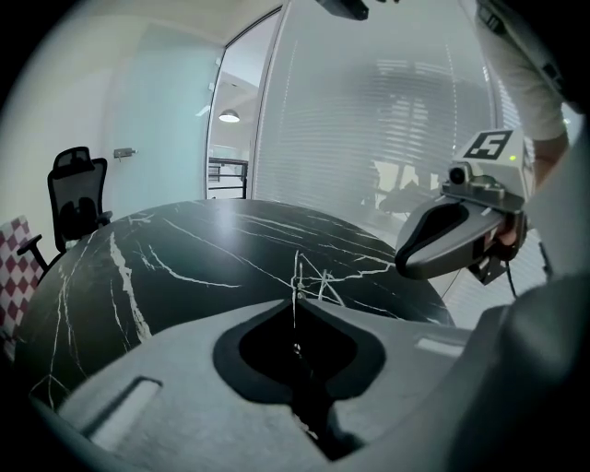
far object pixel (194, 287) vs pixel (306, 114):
Pixel (306, 114)
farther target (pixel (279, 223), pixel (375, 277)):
Pixel (279, 223)
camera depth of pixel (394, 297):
176 millimeters
